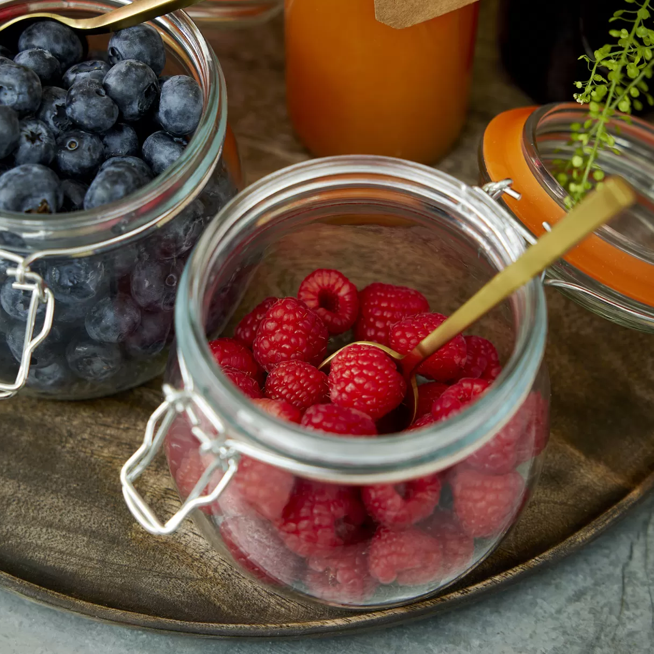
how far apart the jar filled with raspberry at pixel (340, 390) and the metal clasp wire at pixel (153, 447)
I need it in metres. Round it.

approx. 0.05 m

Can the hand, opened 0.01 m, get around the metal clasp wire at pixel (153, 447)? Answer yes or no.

no

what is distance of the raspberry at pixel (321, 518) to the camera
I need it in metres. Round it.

approx. 0.34 m

